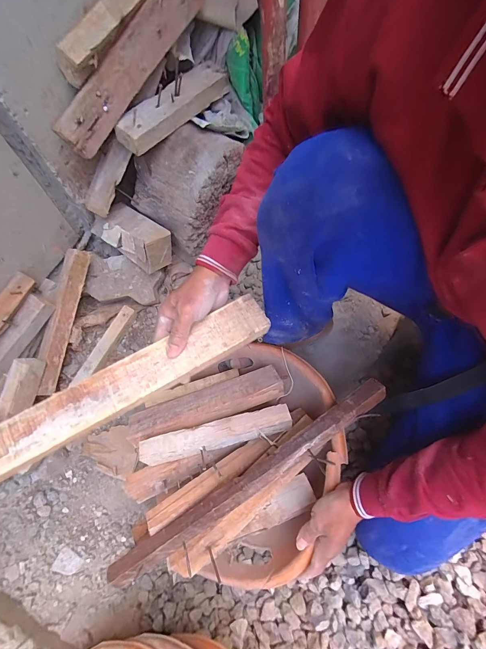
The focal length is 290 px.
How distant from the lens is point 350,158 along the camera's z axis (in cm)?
23.9

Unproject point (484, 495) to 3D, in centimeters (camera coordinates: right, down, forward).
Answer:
(25.8, 18.4, 31.7)

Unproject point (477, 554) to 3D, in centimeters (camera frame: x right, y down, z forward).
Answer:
(39.5, 39.1, 49.5)

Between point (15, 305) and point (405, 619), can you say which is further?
point (15, 305)

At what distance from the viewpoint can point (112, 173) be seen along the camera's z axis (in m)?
0.595

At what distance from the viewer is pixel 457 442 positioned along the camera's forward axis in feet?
1.192

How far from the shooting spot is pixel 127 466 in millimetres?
608

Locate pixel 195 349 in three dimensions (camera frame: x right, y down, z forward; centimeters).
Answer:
(-6.6, 3.5, 39.1)

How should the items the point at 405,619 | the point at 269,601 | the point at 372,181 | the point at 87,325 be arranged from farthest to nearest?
the point at 87,325 > the point at 269,601 > the point at 405,619 > the point at 372,181

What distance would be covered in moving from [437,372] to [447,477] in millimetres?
147

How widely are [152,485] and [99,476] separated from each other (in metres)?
0.163

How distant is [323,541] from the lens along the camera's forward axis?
425mm

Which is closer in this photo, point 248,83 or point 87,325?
point 248,83

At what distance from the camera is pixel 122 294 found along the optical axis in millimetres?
698

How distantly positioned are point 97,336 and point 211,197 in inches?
17.31

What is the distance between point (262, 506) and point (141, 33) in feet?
2.708

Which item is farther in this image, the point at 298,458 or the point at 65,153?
the point at 65,153

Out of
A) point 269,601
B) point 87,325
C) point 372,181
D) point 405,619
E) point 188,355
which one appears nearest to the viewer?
point 372,181

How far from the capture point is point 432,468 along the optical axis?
0.368m

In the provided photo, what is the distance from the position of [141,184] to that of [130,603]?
2.947ft

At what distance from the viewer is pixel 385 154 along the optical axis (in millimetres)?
244

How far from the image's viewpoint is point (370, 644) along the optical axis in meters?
0.478

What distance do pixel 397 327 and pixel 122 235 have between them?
2.229 ft
